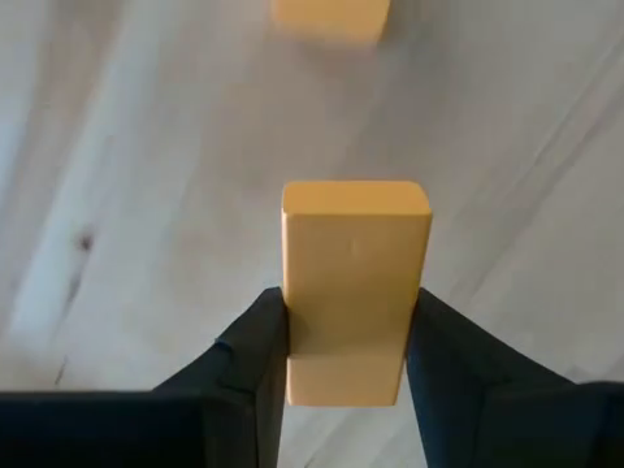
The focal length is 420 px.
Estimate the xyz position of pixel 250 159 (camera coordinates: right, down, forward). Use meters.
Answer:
(-0.022, -0.027, 0.151)

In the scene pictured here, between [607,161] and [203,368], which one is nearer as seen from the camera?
[203,368]

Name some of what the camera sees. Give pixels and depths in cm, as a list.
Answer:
- orange block [354, 247]: 8.4 cm

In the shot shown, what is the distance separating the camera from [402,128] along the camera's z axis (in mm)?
145

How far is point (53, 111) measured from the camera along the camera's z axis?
0.494 ft

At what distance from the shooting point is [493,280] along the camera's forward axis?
0.523 ft

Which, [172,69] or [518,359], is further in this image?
[172,69]

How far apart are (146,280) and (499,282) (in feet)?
0.455

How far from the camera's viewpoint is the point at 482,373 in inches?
2.59

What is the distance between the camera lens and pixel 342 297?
0.090m

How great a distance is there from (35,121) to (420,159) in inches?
5.51

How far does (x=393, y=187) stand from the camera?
0.297 ft

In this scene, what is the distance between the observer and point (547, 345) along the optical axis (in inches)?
6.56

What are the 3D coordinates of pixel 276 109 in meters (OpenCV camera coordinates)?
(-0.012, -0.043, 0.145)

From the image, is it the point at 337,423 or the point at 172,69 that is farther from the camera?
the point at 337,423

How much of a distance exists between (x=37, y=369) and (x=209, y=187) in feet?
0.400

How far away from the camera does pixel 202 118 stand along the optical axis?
14.8cm

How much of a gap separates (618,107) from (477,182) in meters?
0.049
